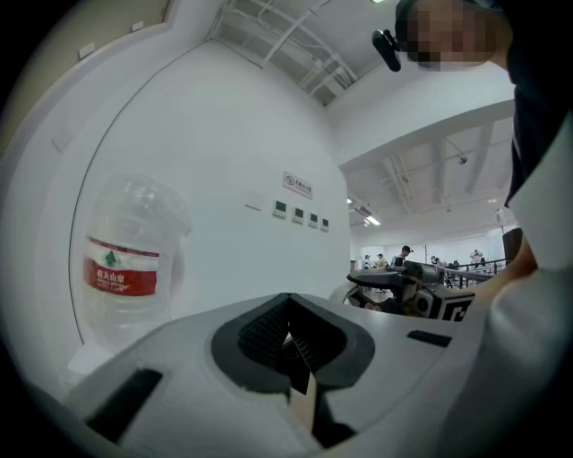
Question: Please report the distance between the lens and pixel (281, 142). Measure in meters. Tell me briefly.
Answer: 0.81 meters or so.

Question: Which is further into the scene, pixel (397, 288) or pixel (383, 233)? Tell me briefly.
Answer: Looks like pixel (383, 233).

Question: Estimate the camera's range to pixel (223, 185). Measure in meters. Tell me briefly.
Answer: It's 0.54 meters away.

Question: Which is closest to the camera between pixel (341, 180) and pixel (364, 250)? Tell me briefly.
Answer: Pixel (341, 180), it seems.

Question: Tell me how far it is between pixel (383, 233) and pixel (341, 180). Measure in meters. Tell me briefly.
Answer: It comes to 5.38 meters.

Question: At what distance from the camera does pixel (397, 174) appear? Measure in meters. Tell me briefly.
Answer: Its depth is about 2.86 meters.

Question: What is the Euclidean distance between pixel (281, 142) and pixel (397, 288)? Measure in meters. Tell me briefly.
Answer: Straight line: 0.95 meters.

